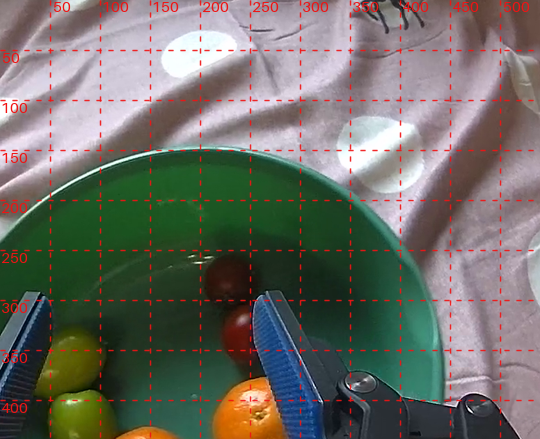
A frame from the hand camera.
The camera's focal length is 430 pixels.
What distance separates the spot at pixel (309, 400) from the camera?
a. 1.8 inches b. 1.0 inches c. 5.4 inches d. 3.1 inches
d.
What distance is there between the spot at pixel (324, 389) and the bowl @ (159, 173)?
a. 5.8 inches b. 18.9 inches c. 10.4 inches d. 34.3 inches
a.
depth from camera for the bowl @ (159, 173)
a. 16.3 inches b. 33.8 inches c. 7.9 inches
c.
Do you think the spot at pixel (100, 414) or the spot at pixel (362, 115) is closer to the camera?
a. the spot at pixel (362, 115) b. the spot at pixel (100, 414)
b.
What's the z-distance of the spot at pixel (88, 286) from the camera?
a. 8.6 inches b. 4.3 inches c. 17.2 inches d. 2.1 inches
a.
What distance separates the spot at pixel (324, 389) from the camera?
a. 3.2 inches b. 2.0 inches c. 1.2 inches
a.
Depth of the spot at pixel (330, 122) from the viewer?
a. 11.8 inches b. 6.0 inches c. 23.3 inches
a.
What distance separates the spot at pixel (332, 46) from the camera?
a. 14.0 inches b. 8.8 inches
a.
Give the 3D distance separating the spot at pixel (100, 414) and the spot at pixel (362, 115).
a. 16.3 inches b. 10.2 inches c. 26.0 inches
b.
